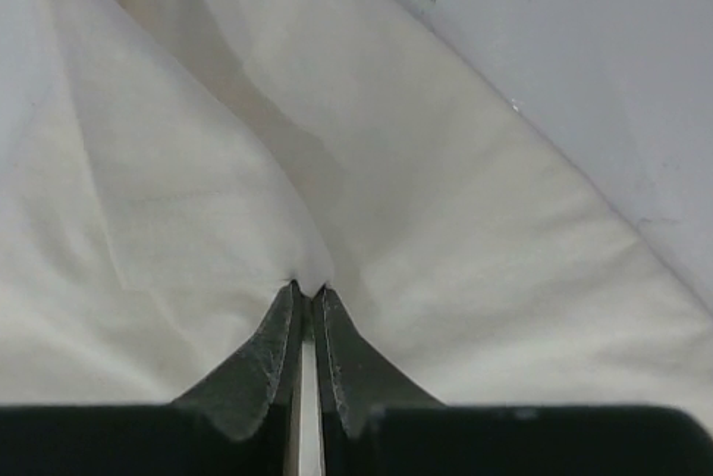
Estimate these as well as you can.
What is the current distance between the fingertips and the cloth at pixel (251, 125)? 0.052 m.
